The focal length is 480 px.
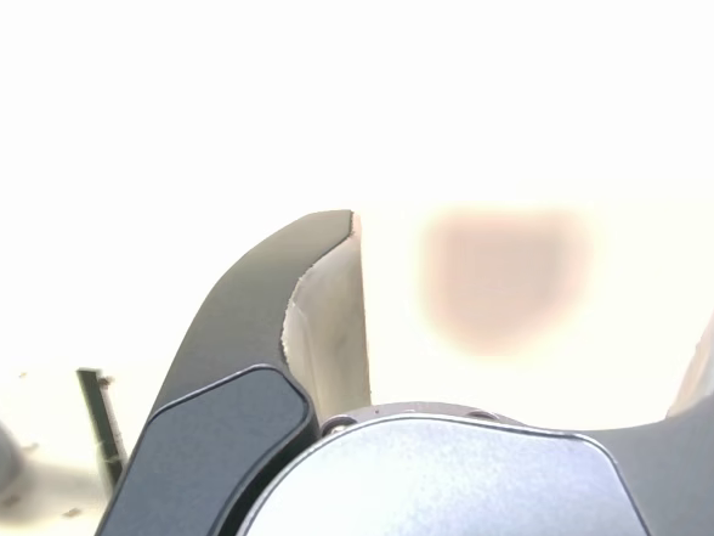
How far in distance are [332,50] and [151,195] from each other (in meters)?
0.13

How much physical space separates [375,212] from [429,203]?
1.13 inches

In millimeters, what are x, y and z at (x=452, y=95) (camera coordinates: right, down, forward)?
(46, -83, 226)

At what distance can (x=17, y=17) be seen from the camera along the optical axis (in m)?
0.23

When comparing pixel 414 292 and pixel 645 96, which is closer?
pixel 645 96

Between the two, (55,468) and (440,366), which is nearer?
(440,366)

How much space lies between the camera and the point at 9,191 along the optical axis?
0.888 ft

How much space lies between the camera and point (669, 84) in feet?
0.70

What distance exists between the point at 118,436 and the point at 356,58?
0.30 meters

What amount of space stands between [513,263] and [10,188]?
28.9 centimetres

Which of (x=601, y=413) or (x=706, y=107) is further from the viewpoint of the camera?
(x=601, y=413)

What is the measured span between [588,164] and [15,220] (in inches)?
12.67

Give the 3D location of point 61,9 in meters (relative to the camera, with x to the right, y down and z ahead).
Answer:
(-0.145, -0.127, 0.227)

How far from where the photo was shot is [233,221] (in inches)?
10.42

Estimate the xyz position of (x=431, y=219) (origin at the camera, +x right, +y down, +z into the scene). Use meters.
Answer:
(0.040, -0.026, 0.253)

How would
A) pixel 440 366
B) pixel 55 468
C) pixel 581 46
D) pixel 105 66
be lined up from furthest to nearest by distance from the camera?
pixel 55 468
pixel 440 366
pixel 105 66
pixel 581 46

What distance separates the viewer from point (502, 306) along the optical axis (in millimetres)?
271

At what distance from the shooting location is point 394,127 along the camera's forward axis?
0.23 meters

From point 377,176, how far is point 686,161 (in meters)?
0.15

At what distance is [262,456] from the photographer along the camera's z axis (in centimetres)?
6.3

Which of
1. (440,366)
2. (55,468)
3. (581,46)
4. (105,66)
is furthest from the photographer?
(55,468)

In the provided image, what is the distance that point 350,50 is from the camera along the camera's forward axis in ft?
0.73

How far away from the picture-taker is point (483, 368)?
0.29 metres
